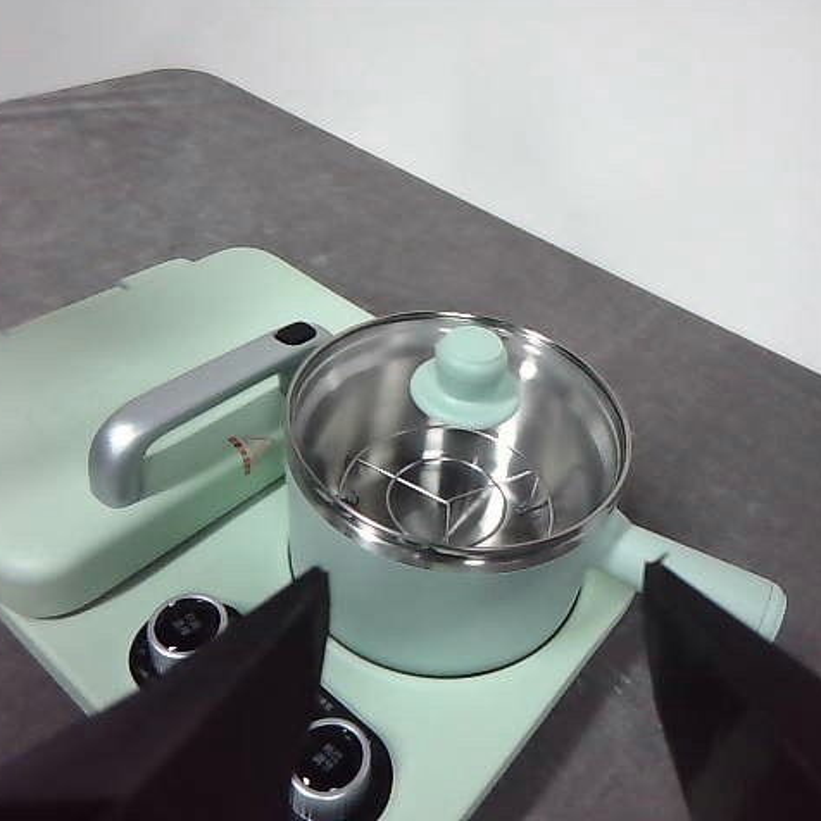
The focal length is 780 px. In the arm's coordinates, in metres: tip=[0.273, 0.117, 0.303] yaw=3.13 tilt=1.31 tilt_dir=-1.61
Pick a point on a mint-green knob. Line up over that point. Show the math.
Mint-green knob: pixel (468, 395)
Going straight down, the gripper lands: below the picture
Gap right in the picture ≈ 0.003 m
Gap up in the picture ≈ 0.184 m
Picture right, in the arm's axes = (cos(yaw), sin(yaw)) = (cos(3.13), sin(3.13)) = (-1.000, 0.012)
Picture up, in the arm's axes = (-sin(yaw), cos(yaw)) = (-0.012, -1.000)
Move = gap right × picture right + gap up × picture up = 0.003 × (-1.000, 0.012) + 0.184 × (-0.012, -1.000) = (-0.005, -0.184) m
Goal = tip + move = (0.273, 0.117) + (-0.005, -0.184) = (0.268, -0.067) m
Distance to move = √((-0.005)² + (-0.184)²) = 0.184 m
Lined up before the move (within 0.02 m)? 0.184 ≥ 0.02, so no
